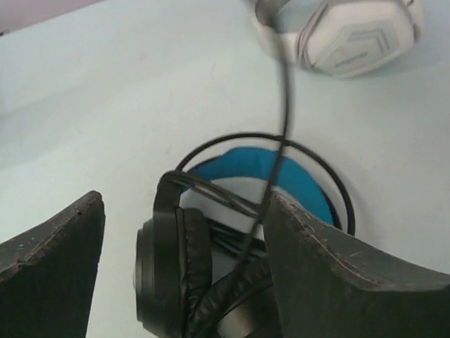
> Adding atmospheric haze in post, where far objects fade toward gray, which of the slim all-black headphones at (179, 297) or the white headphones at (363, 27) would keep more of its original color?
the slim all-black headphones
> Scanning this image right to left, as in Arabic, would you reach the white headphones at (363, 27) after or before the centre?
before
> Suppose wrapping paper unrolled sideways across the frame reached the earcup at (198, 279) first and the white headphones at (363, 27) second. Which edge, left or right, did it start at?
left
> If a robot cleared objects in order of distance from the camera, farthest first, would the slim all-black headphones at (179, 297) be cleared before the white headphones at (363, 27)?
no
